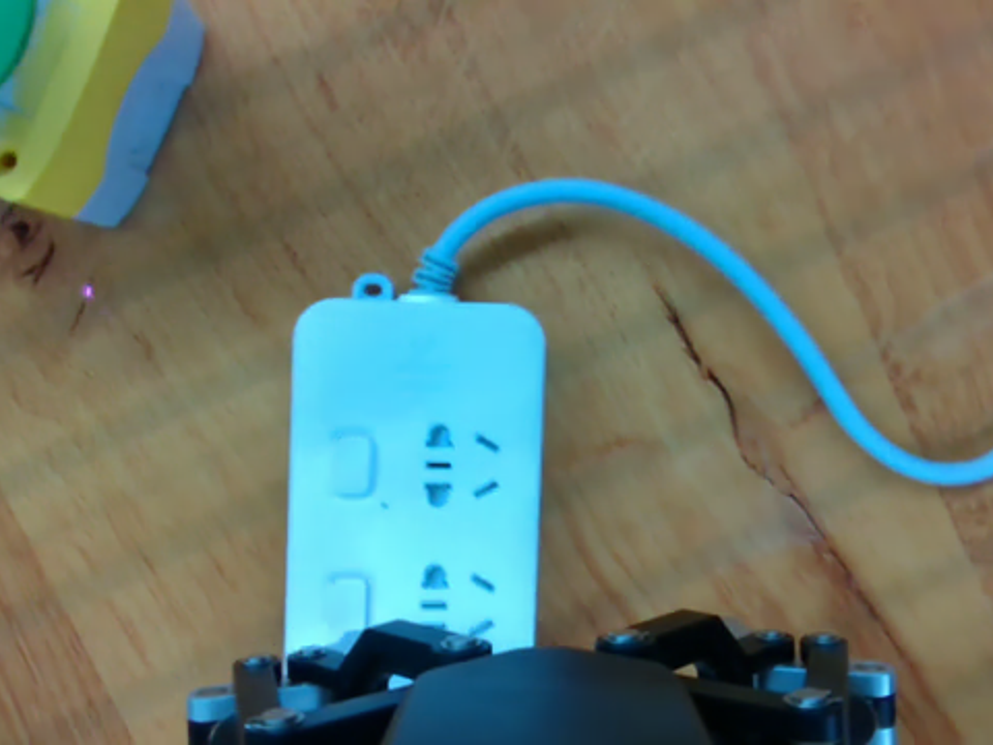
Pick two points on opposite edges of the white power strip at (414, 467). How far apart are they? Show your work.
Actual size ~ 7.4 cm
Endpoints: (289, 463), (540, 472)
Size in pixels = sqrt((540 - 289)**2 + (472 - 463)**2) = 251 px
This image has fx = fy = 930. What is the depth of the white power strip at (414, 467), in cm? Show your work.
Depth = focal length * actual size / size in pixels = 930 * 7.4 / 251 = 27.4 cm
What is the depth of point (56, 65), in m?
0.227
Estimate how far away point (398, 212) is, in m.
0.302
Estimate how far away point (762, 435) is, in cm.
31.5
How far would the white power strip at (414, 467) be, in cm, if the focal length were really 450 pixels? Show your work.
Depth = focal length * actual size / size in pixels = 450 * 7.4 / 251 = 13.3 cm
